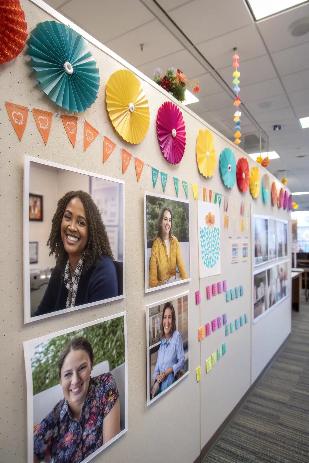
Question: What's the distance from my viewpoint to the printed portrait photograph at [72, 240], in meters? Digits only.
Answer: 0.903

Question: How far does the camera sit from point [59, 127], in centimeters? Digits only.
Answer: 88.8

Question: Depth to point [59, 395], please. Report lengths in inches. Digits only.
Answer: 34.4

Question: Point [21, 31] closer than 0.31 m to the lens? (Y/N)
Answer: N

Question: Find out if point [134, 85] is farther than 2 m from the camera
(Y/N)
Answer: N

